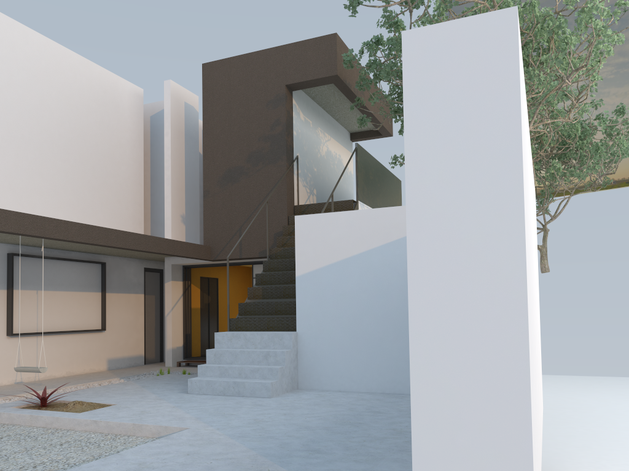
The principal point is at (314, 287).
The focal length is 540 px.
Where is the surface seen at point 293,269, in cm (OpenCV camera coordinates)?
(-32, -26, 835)

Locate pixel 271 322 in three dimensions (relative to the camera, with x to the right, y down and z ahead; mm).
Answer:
(-587, 484, 7356)

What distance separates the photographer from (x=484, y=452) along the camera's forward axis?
2.22 m

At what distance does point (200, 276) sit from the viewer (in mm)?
11726

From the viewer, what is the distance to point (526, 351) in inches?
85.5

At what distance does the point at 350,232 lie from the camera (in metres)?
6.76

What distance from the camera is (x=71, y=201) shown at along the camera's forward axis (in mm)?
9605

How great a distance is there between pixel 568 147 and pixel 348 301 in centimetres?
978

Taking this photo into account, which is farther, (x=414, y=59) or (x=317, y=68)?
(x=317, y=68)

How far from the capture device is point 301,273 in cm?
700

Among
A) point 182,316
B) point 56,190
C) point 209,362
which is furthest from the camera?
point 182,316

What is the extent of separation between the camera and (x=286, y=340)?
688cm

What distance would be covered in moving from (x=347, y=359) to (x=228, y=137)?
5.32 meters

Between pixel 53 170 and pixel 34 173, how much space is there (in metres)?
0.38

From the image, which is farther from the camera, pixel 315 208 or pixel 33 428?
pixel 315 208

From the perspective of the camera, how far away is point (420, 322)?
7.69 feet

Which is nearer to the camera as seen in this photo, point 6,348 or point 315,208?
point 6,348

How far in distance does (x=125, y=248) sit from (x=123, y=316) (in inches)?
120

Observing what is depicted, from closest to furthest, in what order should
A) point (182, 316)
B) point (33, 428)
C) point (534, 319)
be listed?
1. point (534, 319)
2. point (33, 428)
3. point (182, 316)

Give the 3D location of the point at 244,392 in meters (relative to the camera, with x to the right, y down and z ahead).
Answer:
(-0.83, 1.25, 6.41)

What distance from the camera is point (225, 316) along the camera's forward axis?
1259 centimetres

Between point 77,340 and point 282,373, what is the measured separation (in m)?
4.89

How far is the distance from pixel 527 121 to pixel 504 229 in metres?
1.39
